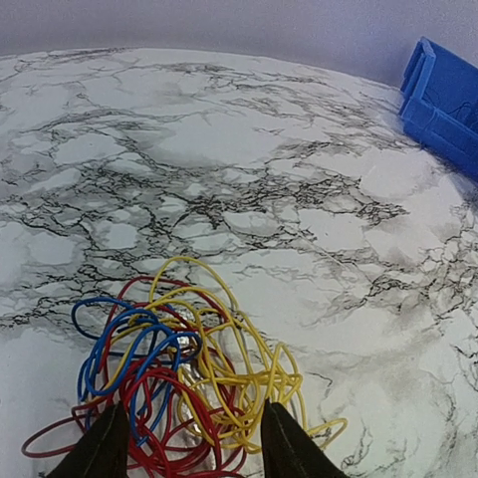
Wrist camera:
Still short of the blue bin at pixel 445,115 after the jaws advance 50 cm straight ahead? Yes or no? no
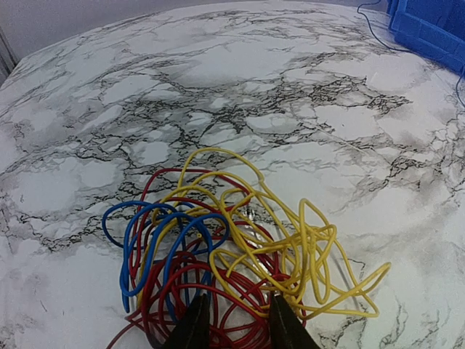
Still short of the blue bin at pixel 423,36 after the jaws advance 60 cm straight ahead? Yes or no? no
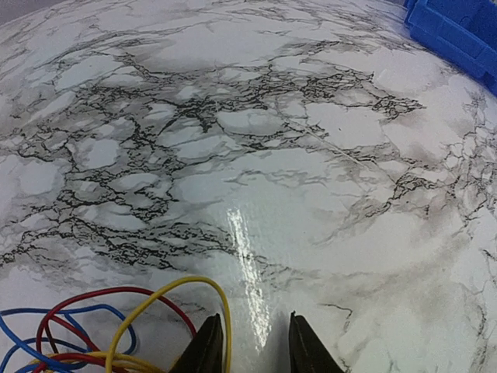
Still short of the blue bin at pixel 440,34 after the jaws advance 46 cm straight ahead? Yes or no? no
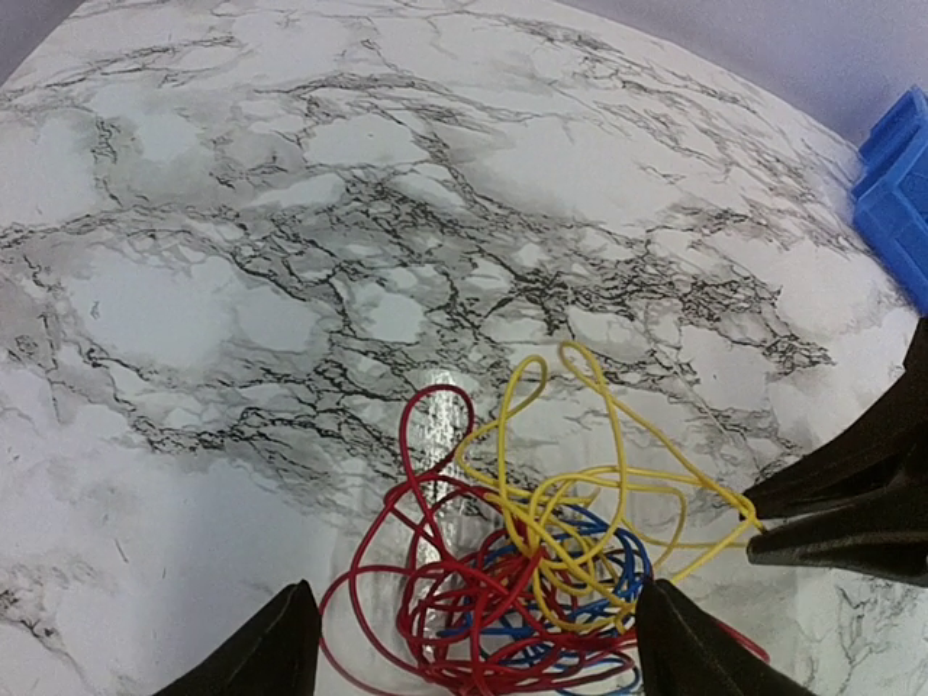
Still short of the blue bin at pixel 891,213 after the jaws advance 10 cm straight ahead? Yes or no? yes
